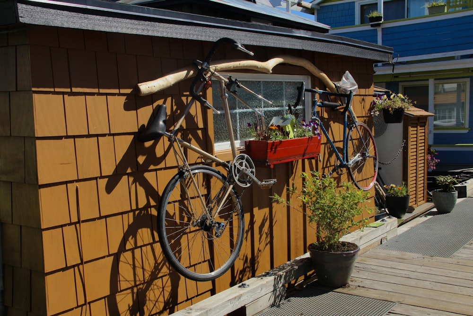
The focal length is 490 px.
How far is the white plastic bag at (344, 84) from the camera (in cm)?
532.8
